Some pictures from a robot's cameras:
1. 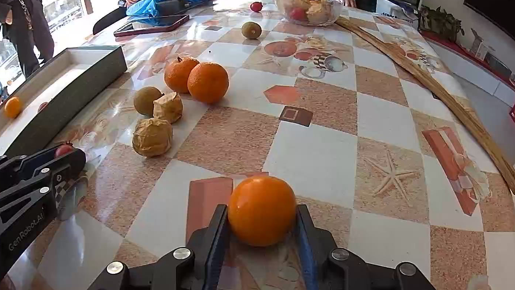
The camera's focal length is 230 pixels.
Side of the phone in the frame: left.
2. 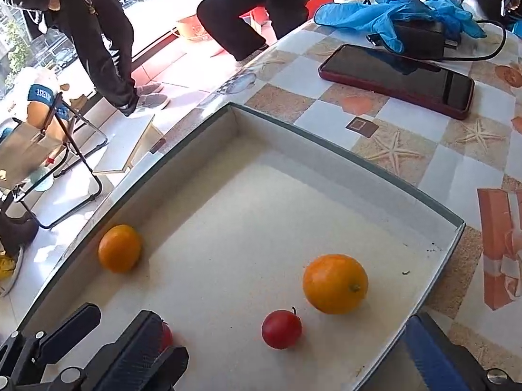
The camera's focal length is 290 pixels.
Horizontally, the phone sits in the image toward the right.
